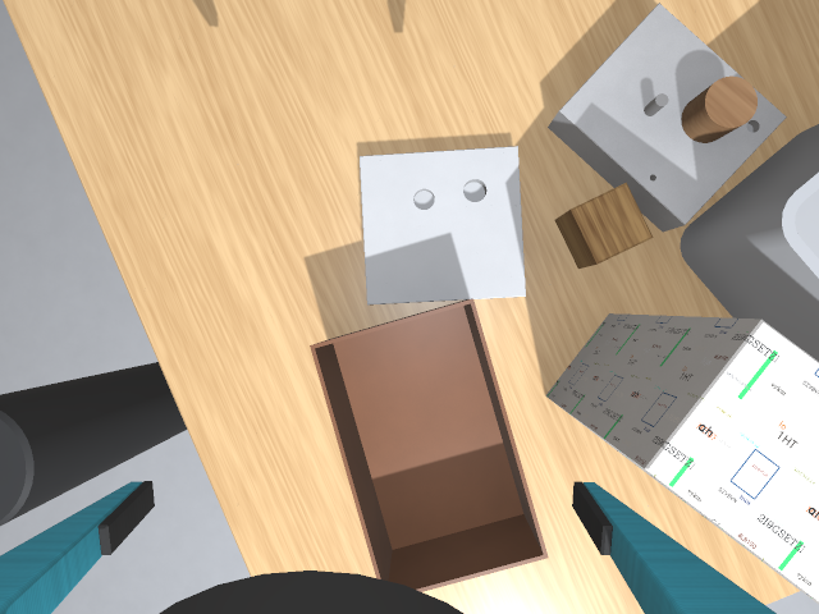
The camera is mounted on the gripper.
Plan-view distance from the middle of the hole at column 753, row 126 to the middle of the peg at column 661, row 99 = 64 mm
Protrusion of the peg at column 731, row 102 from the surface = 25 mm
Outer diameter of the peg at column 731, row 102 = 30 mm
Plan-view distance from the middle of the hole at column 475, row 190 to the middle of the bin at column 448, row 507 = 165 mm
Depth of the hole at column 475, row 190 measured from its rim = 8 mm
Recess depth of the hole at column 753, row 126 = 6 mm
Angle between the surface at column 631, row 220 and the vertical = 90 deg
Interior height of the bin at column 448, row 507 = 54 mm
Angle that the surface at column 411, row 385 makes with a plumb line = 90 deg
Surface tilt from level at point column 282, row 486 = 0 deg
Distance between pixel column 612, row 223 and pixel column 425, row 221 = 117 mm
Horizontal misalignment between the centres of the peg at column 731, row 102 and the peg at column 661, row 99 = 35 mm
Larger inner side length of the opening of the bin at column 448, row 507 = 151 mm
